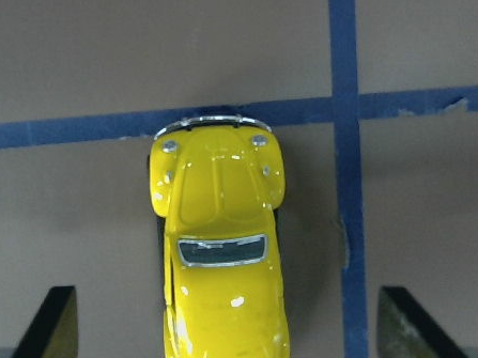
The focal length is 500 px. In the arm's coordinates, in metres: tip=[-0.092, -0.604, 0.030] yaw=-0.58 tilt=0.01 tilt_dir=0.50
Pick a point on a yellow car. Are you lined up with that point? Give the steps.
Yellow car: pixel (220, 268)
Spot straight below the gripper: (223, 296)
Error right in the picture ≈ 0.000 m
Error up in the picture ≈ 0.009 m
Picture right, in the arm's axes = (cos(yaw), sin(yaw)) = (cos(-0.58), sin(-0.58)) = (0.836, -0.548)
Picture up, in the arm's axes = (-sin(yaw), cos(yaw)) = (0.548, 0.836)
Move = error right × picture right + error up × picture up = 0.000 × (0.836, -0.548) + 0.009 × (0.548, 0.836) = (0.005, 0.008) m
Target = tip + move = (-0.092, -0.604) + (0.005, 0.008) = (-0.087, -0.596) m
Length of the move = √(0.005² + 0.008²) = 0.009 m
Lined up (within 0.02 m)? 0.009 < 0.02, so yes
